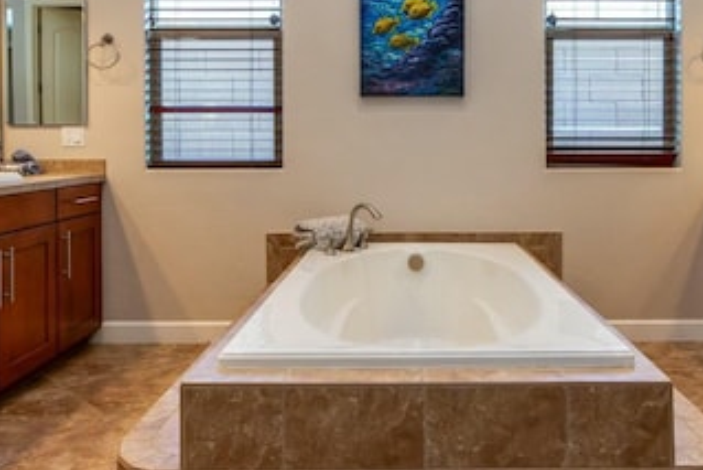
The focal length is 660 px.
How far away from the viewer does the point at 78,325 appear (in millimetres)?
3339

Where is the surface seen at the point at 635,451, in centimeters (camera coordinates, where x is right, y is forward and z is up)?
(61, 142, -46)

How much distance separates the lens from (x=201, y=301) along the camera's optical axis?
3.51 metres

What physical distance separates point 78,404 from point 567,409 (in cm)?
206

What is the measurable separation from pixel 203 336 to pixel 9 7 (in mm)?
1890

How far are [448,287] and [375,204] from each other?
679mm

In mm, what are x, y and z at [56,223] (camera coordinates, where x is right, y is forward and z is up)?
(-1263, 3113, 67)

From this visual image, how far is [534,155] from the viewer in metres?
3.20

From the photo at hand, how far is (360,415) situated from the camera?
58.7 inches

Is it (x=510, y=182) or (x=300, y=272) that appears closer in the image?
(x=300, y=272)

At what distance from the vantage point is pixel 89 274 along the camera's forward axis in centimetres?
343

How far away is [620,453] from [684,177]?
2.16 metres

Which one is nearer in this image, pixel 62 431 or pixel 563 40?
pixel 62 431

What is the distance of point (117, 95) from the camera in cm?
342

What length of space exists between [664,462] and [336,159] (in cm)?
222

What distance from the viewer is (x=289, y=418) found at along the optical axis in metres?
1.51

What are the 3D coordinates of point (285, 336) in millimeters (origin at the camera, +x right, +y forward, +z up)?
(-152, 1718, -242)

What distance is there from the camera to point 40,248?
3.00 meters

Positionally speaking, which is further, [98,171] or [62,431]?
[98,171]

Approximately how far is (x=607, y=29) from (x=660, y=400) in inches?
90.1

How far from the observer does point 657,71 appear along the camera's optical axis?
3.12 meters
